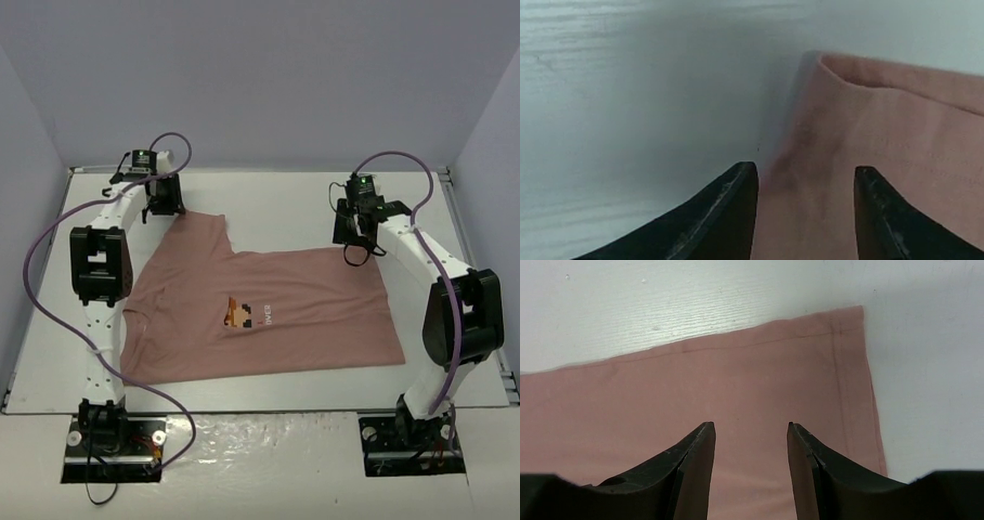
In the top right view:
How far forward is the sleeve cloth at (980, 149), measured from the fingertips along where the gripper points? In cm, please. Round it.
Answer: about 2 cm
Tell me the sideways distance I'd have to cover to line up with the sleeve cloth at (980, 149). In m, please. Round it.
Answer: 0.06 m to the right
